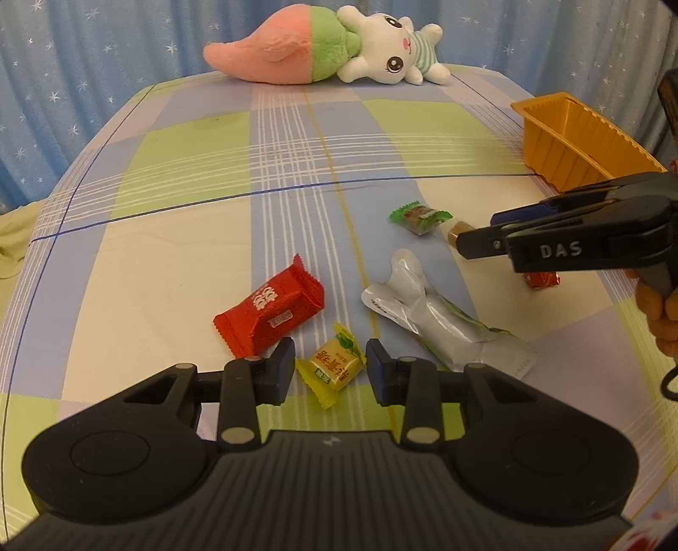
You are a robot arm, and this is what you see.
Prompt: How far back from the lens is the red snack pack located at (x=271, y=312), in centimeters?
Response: 16.8cm

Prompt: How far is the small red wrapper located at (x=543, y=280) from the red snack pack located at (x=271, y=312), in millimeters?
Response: 190mm

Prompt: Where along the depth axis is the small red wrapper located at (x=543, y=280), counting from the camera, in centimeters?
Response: 19.5cm

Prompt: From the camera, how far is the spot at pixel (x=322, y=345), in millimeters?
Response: 182mm

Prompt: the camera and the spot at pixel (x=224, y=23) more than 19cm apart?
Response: yes

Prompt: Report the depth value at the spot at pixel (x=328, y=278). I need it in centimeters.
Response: 21.2cm

